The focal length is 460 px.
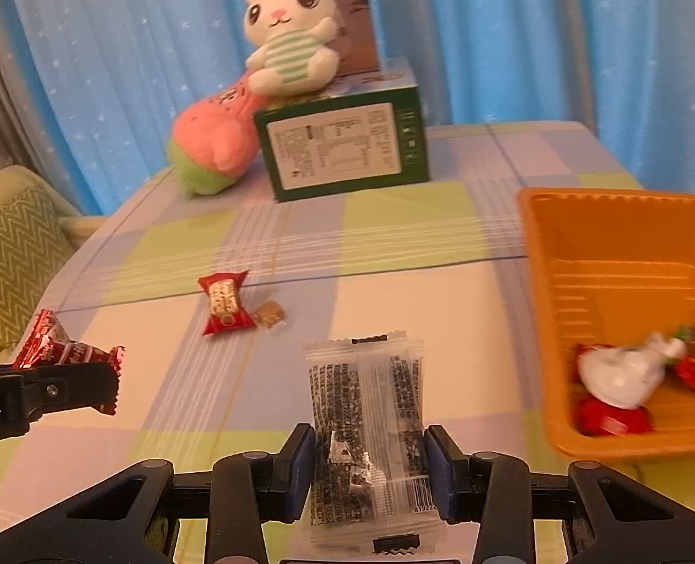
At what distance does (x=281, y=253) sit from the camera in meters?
0.503

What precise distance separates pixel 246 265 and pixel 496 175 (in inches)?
13.09

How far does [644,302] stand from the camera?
341 mm

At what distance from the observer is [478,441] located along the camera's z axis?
0.279 m

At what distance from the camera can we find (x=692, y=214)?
0.346m

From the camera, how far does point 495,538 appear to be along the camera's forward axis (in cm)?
6.1

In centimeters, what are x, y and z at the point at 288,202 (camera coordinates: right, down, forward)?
(-7.9, -10.6, 60.1)

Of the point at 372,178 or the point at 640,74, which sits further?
the point at 640,74

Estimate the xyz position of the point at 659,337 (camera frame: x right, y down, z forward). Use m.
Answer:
(0.238, 0.037, 0.290)

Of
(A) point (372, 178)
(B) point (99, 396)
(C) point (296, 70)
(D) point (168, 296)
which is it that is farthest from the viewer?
(A) point (372, 178)

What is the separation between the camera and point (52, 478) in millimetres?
311

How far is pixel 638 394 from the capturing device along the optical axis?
228 mm

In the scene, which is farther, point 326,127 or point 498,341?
point 326,127

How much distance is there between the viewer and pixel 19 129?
121.7cm

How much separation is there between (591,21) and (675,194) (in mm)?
464

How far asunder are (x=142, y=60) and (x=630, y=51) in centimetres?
108.4

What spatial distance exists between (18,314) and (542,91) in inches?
54.86

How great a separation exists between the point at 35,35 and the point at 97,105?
348 mm

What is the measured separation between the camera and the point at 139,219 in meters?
0.680

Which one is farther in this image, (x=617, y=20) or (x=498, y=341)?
(x=617, y=20)

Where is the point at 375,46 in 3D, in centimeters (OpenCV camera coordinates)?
(3.7, -34.4, 60.7)

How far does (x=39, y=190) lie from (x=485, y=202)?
1352 mm

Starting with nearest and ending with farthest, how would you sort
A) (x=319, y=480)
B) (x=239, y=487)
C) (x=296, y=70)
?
(x=239, y=487) < (x=319, y=480) < (x=296, y=70)
